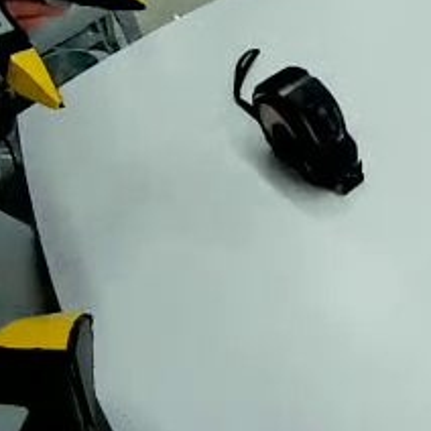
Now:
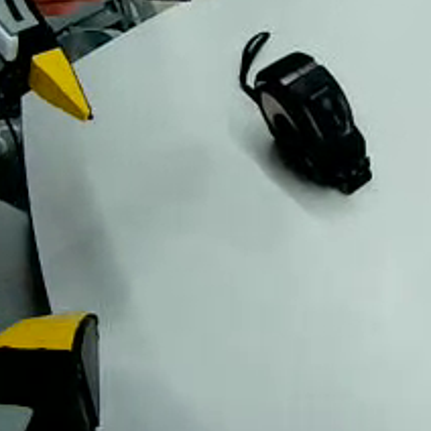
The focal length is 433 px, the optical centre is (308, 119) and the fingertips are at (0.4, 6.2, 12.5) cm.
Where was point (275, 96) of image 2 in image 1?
[274, 107]
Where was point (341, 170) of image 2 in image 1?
[336, 173]
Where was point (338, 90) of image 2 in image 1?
[331, 99]
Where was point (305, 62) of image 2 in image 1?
[300, 74]
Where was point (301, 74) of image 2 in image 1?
[298, 86]
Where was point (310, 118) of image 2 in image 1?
[307, 126]
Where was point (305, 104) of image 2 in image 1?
[303, 113]
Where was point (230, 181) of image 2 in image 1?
[228, 187]
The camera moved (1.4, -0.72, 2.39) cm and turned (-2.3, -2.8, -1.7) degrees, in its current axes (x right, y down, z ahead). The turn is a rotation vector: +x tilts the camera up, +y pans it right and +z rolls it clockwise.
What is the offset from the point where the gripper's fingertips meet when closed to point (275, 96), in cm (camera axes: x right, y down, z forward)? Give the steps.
Same point in image 1: (274, 107)
Lens distortion: small
Corrected for the turn = (274, 107) rotated by (2.3, 2.8, 1.7) degrees = (296, 89)
Shift in x = 296 - 275 = 21 px
Pixels from centre = 296 - 308 = -12 px
Depth = (focal length * move right - pixels from centre * move ahead) / shift = (433 * 1.4 - (-12) * 2.39) / 21 = (606.2 - (-28.68)) / 21 = 634.88 / 21 = 30.2 cm
Right of the camera = (x - centre x) * depth / focal length = (275 - 308) * 30.2 / 433 = -2.3 cm
Down from the camera = (y - centre y) * depth / focal length = (96 - 119) * 30.2 / 433 = -1.6 cm
Offset = (right, down, depth) - fingertips = (-2.3, -1.6, 30.2) - (0.4, 6.2, 12.5) = (-2.7, -7.8, 17.7) cm
Between the fingers? no
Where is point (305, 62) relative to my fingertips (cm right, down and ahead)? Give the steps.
Same point in image 1: (300, 74)
Lens distortion: small
Corrected for the turn = (300, 74) rotated by (2.3, 2.8, 1.7) degrees = (323, 56)
Shift in x = 323 - 305 = 18 px
Pixels from centre = 323 - 308 = 15 px
Depth = (focal length * move right - pixels from centre * move ahead) / shift = (433 * 1.4 - 15 * 2.39) / 18 = (606.2 - 35.85) / 18 = 570.35 / 18 = 31.7 cm
Right of the camera = (x - centre x) * depth / focal length = (305 - 308) * 31.7 / 433 = -0.2 cm
Down from the camera = (y - centre y) * depth / focal length = (62 - 119) * 31.7 / 433 = -4.2 cm
Offset = (right, down, depth) - fingertips = (-0.2, -4.2, 31.7) - (0.4, 6.2, 12.5) = (-0.6, -10.4, 19.2) cm
Between the fingers? no
